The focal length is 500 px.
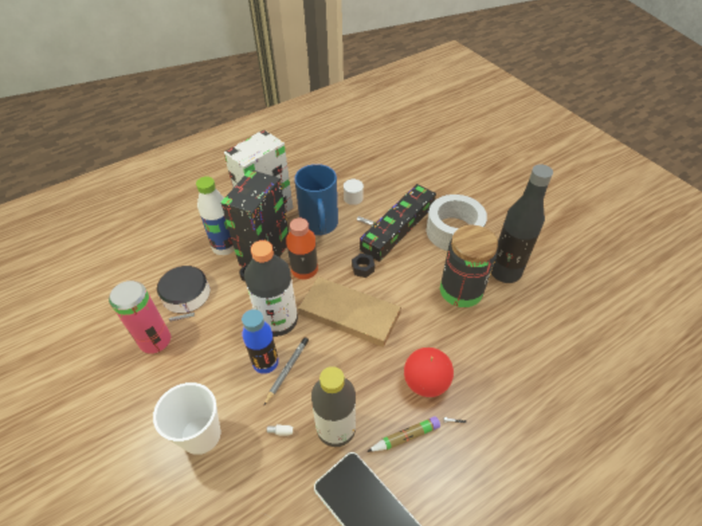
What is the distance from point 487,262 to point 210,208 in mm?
472

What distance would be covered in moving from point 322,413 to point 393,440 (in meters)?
0.13

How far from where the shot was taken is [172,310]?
85.6 centimetres

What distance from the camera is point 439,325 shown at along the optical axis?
0.84m

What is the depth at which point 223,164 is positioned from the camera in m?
1.12

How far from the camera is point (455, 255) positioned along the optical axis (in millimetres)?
786

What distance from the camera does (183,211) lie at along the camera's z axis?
1.03 meters

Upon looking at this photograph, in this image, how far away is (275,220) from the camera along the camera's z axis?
2.886 feet

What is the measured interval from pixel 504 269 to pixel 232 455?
1.775 ft

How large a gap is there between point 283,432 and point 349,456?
3.99 inches

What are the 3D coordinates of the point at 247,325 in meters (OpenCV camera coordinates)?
(-0.145, 0.088, 0.695)

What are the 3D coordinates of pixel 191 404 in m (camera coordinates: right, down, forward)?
(-0.230, 0.205, 0.709)

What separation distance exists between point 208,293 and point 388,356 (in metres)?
0.34

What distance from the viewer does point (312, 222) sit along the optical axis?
95.4cm

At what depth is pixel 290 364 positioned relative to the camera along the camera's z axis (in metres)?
0.79

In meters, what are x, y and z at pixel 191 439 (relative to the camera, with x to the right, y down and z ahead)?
(-0.206, 0.229, 0.634)

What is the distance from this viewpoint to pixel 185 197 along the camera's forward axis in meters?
1.05
